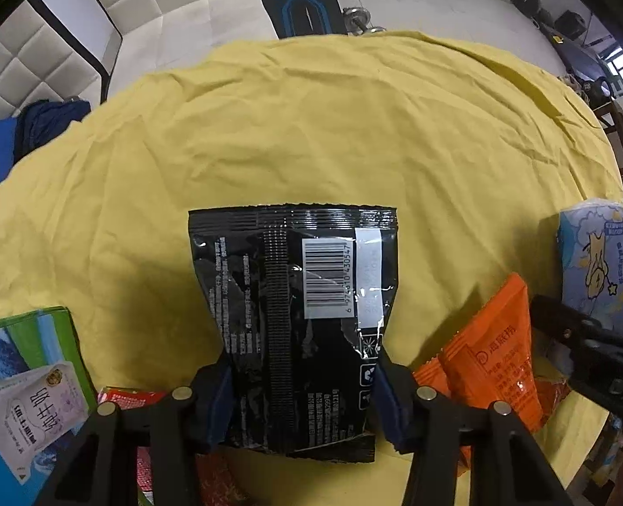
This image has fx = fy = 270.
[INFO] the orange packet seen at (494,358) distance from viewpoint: 10.0 cm
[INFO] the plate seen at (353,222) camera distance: Plate not visible
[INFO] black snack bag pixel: (295,322)
